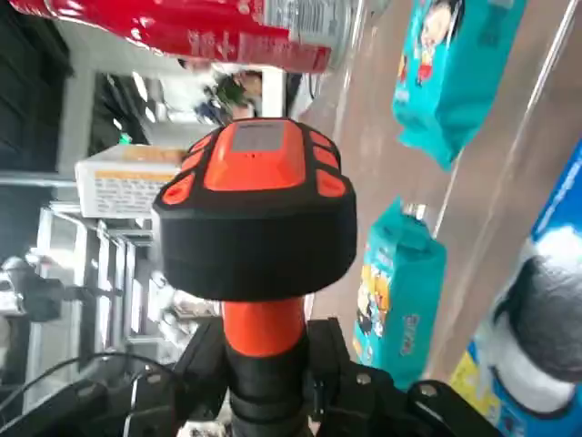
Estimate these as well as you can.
The red bottled Coca-Cola at (195, 27) sits 20.0 centimetres from the camera.
The point at (228, 382) is at a depth of 11.9 centimetres.
In camera coordinates, the cookies at (122, 181) has a depth of 22.0 centimetres.
The camera is separated from the point at (138, 42) by 20.9 centimetres.
Along the camera's viewing axis, the point at (453, 157) is 17.5 centimetres out.
The direct distance between the cookies at (122, 181) and the red bottled Coca-Cola at (195, 27) works out to 10.2 centimetres.
